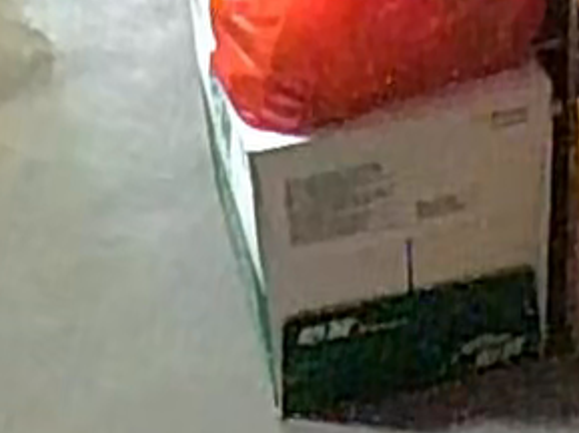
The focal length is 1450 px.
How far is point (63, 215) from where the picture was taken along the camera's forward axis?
5.615ft

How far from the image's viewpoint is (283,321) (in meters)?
1.37

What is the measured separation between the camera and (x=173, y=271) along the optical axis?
5.266 ft

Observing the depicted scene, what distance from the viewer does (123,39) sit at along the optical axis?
1.96m

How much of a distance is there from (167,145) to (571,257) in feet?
1.85

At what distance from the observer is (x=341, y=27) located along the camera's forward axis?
121.9cm

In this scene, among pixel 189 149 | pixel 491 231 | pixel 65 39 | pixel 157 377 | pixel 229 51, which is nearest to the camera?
pixel 229 51

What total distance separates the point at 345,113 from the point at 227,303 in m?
0.35

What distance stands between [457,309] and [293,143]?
26.6 centimetres

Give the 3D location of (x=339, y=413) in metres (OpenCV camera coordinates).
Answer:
(0.050, 0.195, 1.457)

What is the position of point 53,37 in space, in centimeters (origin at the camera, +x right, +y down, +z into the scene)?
(-32.3, -24.5, 198.3)

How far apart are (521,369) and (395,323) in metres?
0.15

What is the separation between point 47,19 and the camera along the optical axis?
200.9cm

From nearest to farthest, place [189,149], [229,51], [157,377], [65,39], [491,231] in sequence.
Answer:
[229,51]
[491,231]
[157,377]
[189,149]
[65,39]

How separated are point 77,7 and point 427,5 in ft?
2.91

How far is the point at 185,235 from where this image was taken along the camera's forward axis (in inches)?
64.52

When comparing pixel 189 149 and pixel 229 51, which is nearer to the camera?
pixel 229 51

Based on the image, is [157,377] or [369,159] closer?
[369,159]

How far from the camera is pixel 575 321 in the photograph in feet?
4.70

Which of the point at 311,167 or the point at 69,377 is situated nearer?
the point at 311,167

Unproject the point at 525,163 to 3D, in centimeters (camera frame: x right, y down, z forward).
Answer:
(21.6, -4.8, 131.6)

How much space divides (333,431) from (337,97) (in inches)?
14.37

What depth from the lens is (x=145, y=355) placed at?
1535 mm
